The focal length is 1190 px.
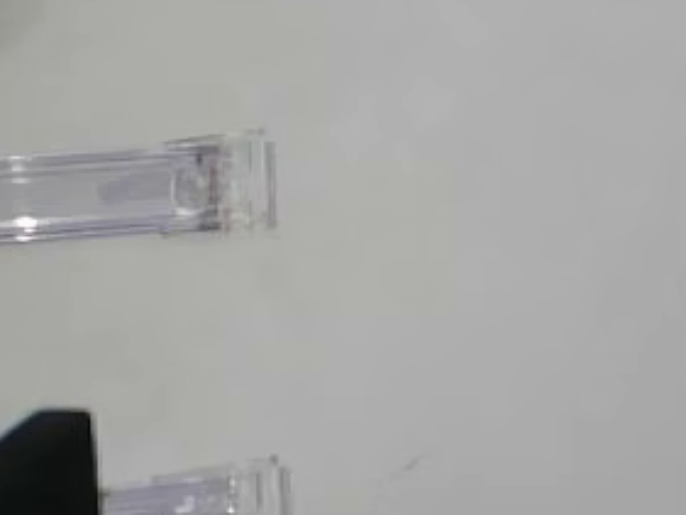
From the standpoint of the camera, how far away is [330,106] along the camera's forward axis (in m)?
0.43

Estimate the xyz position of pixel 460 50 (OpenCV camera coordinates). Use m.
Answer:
(0.044, -0.078, 0.447)

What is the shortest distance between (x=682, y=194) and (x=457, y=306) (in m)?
0.09

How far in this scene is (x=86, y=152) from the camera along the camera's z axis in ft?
1.39

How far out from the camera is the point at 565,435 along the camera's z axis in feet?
1.16

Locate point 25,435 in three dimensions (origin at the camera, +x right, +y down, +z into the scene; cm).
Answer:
(-2.9, 1.6, 11.2)

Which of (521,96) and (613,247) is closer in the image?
(613,247)

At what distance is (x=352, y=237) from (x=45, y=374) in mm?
106

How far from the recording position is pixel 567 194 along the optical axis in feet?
1.33

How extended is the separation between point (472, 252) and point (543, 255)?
0.077 feet

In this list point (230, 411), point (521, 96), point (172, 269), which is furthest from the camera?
point (521, 96)

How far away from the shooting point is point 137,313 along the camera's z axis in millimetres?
383

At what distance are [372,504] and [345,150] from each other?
0.13 m

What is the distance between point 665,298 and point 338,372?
0.11 m

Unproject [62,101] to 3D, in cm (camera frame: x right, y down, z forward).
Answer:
(-10.1, -5.7, 43.7)

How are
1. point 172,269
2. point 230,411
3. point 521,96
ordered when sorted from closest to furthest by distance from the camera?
point 230,411 < point 172,269 < point 521,96

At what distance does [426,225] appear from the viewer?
39.9 cm

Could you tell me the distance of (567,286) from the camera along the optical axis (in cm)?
38.3

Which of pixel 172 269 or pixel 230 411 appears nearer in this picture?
pixel 230 411

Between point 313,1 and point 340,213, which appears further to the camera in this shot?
point 313,1

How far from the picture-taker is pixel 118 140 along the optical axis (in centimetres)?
42.6

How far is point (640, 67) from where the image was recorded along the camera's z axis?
439 mm

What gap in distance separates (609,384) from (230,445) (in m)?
0.12
